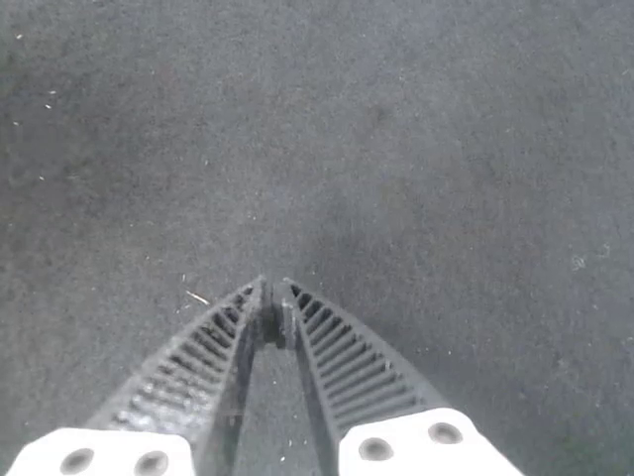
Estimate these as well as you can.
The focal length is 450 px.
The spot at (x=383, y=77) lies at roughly 17.3 centimetres from the camera.
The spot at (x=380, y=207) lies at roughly 16.3 centimetres from the camera.
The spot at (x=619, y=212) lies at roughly 16.0 centimetres from the camera.
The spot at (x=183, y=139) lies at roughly 16.9 centimetres from the camera.
